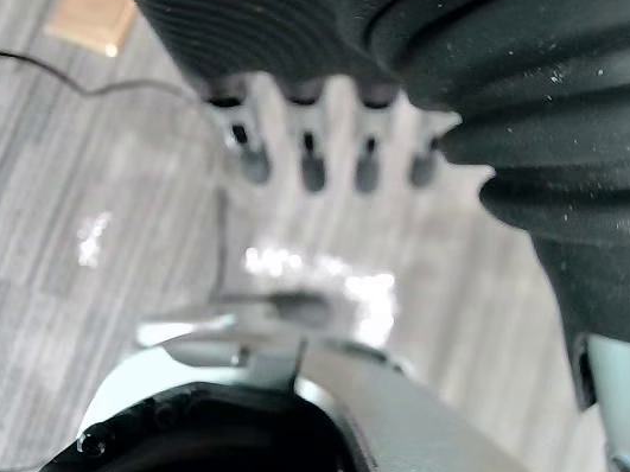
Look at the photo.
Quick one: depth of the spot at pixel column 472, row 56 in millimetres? 59 mm
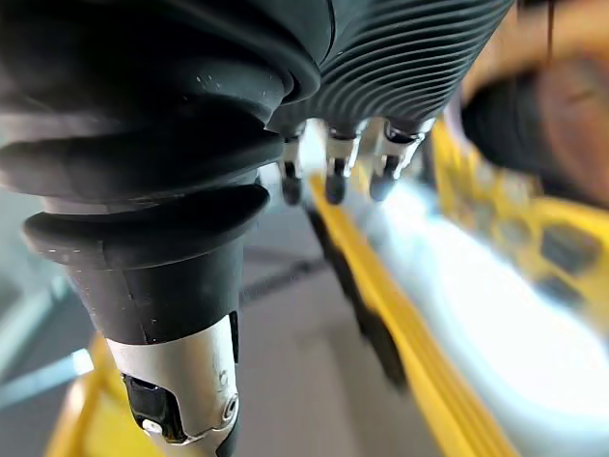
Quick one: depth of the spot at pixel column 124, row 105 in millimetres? 46 mm
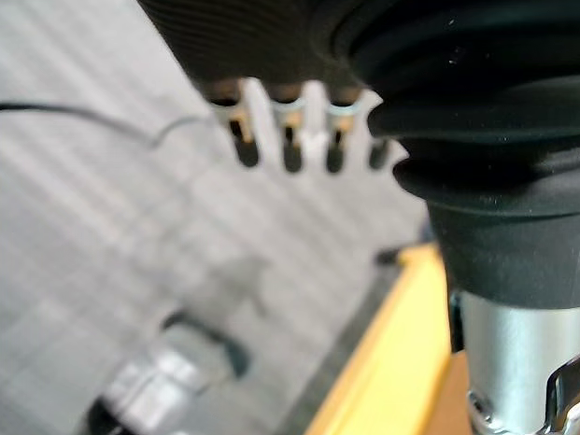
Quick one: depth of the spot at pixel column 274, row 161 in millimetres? 715 mm
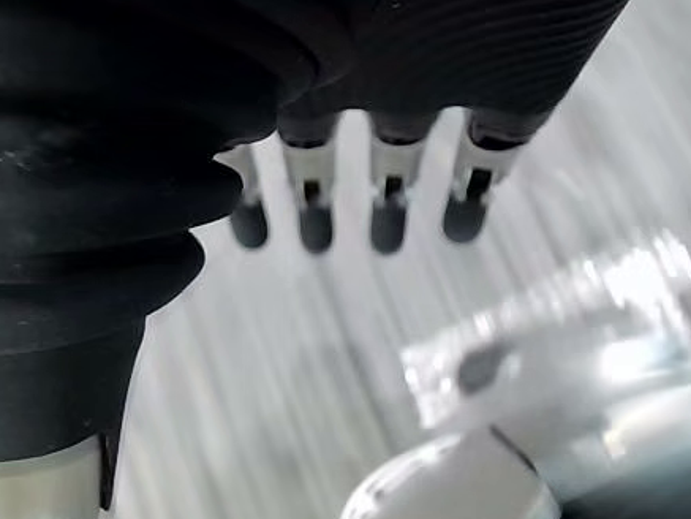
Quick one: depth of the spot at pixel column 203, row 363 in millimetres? 629 mm
